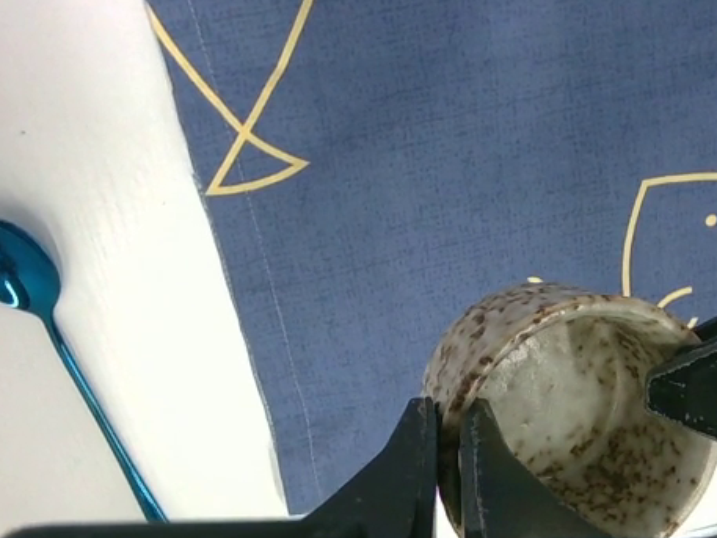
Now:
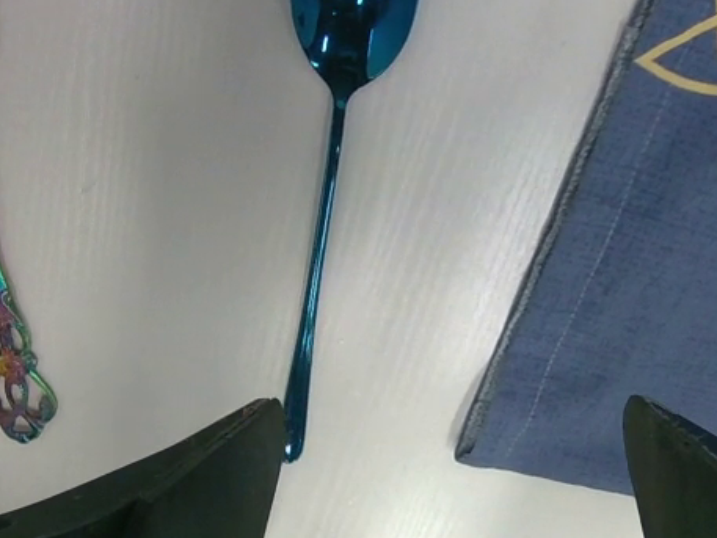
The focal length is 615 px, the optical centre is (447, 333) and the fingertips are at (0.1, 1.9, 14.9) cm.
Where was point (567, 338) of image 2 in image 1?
[304, 392]
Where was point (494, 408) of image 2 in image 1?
[284, 466]
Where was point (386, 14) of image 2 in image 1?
[16, 263]
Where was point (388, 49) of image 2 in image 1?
[43, 278]
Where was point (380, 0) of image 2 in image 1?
[3, 258]
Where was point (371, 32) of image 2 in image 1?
[19, 278]
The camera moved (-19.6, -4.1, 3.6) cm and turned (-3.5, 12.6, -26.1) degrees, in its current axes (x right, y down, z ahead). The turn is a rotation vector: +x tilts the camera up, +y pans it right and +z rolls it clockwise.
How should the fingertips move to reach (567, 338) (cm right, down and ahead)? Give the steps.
Same point in image 1: (304, 392)
Lens distortion: small
With the camera's turn undone = (304, 392) rotated by (3.5, -12.6, 26.1) degrees = (152, 252)
Parallax in x = 152 - 567 = -415 px
Pixels from centre = 152 - 447 = -295 px
Depth = (focal length * move right - pixels from centre * move ahead) / parallax = (615 * (-19.6) - (-295) * 3.6) / (-415) = (-12054 - (-1062)) / (-415) = -10992 / (-415) = 26.5 cm
Right of the camera = (x - centre x) * depth / focal length = (567 - 447) * 26.5 / 615 = 5.2 cm
Down from the camera = (y - centre y) * depth / focal length = (338 - 333) * 26.5 / 615 = 0.2 cm
From the fingertips = (right, down, depth) - fingertips = (5.2, 0.2, 26.5) - (0.1, 1.9, 14.9) = (5.1, -1.7, 11.6) cm
Would closing now pinch that exact spot? no
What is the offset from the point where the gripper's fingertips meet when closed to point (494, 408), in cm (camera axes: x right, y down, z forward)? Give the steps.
Same point in image 1: (284, 466)
Lens distortion: small
With the camera's turn undone = (284, 466) rotated by (3.5, -12.6, 26.1) degrees = (95, 315)
Parallax in x = 95 - 494 = -399 px
Pixels from centre = 95 - 447 = -352 px
Depth = (focal length * move right - pixels from centre * move ahead) / parallax = (615 * (-19.6) - (-352) * 3.6) / (-399) = (-12054 - (-1267.2)) / (-399) = -10786.8 / (-399) = 27.0 cm
Right of the camera = (x - centre x) * depth / focal length = (494 - 447) * 27.0 / 615 = 2.1 cm
Down from the camera = (y - centre y) * depth / focal length = (408 - 333) * 27.0 / 615 = 3.3 cm
From the fingertips = (right, down, depth) - fingertips = (2.1, 3.3, 27.0) - (0.1, 1.9, 14.9) = (2.0, 1.4, 12.1) cm
Would closing now pinch that exact spot? no
